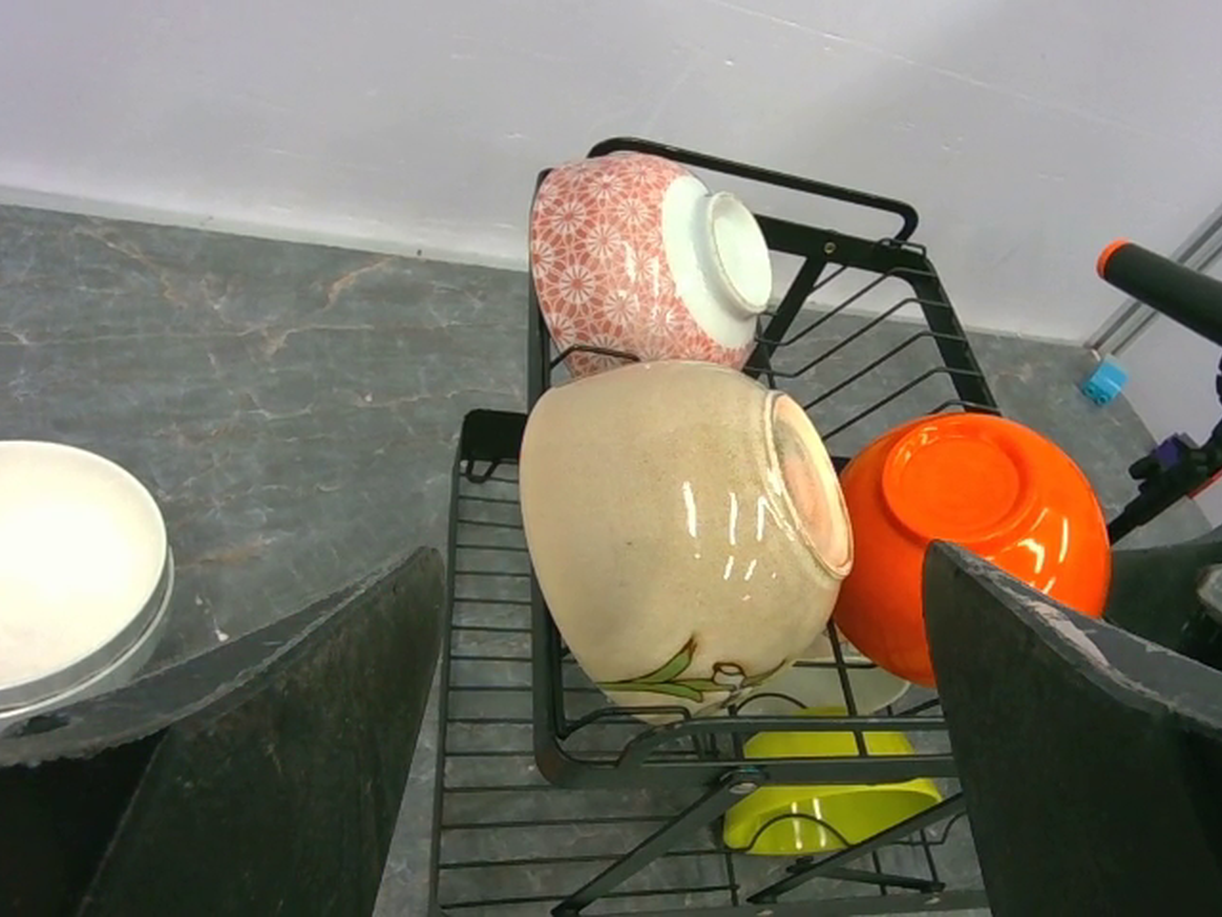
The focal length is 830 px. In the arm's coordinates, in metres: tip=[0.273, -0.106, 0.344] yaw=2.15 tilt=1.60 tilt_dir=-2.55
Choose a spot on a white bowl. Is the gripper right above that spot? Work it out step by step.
White bowl: pixel (18, 530)
Going straight down, the gripper lands at: (563, 751)
Gap right in the image ≈ -0.215 m
Gap up in the image ≈ 0.131 m
Image right, in the arm's axes = (cos(yaw), sin(yaw)) = (cos(2.15), sin(2.15)) = (-0.547, 0.837)
Image up, in the arm's axes = (-sin(yaw), cos(yaw)) = (-0.837, -0.547)
Move = gap right × image right + gap up × image up = -0.215 × (-0.547, 0.837) + 0.131 × (-0.837, -0.547) = (0.008, -0.252) m
Goal = tip + move = (0.273, -0.106) + (0.008, -0.252) = (0.281, -0.358) m
Length of the move = √(0.008² + (-0.252)²) = 0.252 m
Lined up (within 0.02 m)? 0.252 ≥ 0.02, so no
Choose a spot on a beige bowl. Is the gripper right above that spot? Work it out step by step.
Beige bowl: pixel (680, 491)
Going straight down, the gripper lands at: (563, 751)
Gap right in the image ≈ 0.014 m
Gap up in the image ≈ 0.053 m
Image right, in the arm's axes = (cos(yaw), sin(yaw)) = (cos(2.15), sin(2.15)) = (-0.547, 0.837)
Image up, in the arm's axes = (-sin(yaw), cos(yaw)) = (-0.837, -0.547)
Move = gap right × image right + gap up × image up = 0.014 × (-0.547, 0.837) + 0.053 × (-0.837, -0.547) = (-0.052, -0.017) m
Goal = tip + move = (0.273, -0.106) + (-0.052, -0.017) = (0.221, -0.123) m
Length of the move = √((-0.052)² + (-0.017)²) = 0.055 m
Lined up (within 0.02 m)? 0.055 ≥ 0.02, so no
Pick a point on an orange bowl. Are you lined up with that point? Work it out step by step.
Orange bowl: pixel (961, 478)
Going straight down, the gripper lands at: (563, 751)
Gap right in the image ≈ 0.125 m
Gap up in the image ≈ 0.102 m
Image right, in the arm's axes = (cos(yaw), sin(yaw)) = (cos(2.15), sin(2.15)) = (-0.547, 0.837)
Image up, in the arm's axes = (-sin(yaw), cos(yaw)) = (-0.837, -0.547)
Move = gap right × image right + gap up × image up = 0.125 × (-0.547, 0.837) + 0.102 × (-0.837, -0.547) = (-0.154, 0.049) m
Goal = tip + move = (0.273, -0.106) + (-0.154, 0.049) = (0.119, -0.057) m
Length of the move = √((-0.154)² + 0.049²) = 0.162 m
Lined up (within 0.02 m)? 0.162 ≥ 0.02, so no
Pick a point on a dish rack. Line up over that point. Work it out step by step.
Dish rack: pixel (550, 816)
Going straight down, the gripper lands at: (563, 751)
Gap right in the image ≈ 0.045 m
Gap up in the image ≈ 0.064 m (measured in the arm's xy plane; from this camera angle, the point appears below the landing spot)
Image right, in the arm's axes = (cos(yaw), sin(yaw)) = (cos(2.15), sin(2.15)) = (-0.547, 0.837)
Image up, in the arm's axes = (-sin(yaw), cos(yaw)) = (-0.837, -0.547)
Move = gap right × image right + gap up × image up = 0.045 × (-0.547, 0.837) + 0.064 × (-0.837, -0.547) = (-0.078, 0.003) m
Goal = tip + move = (0.273, -0.106) + (-0.078, 0.003) = (0.195, -0.103) m
Length of the move = √((-0.078)² + 0.003²) = 0.078 m
Lined up before moving (within 0.02 m)? 0.078 ≥ 0.02, so no
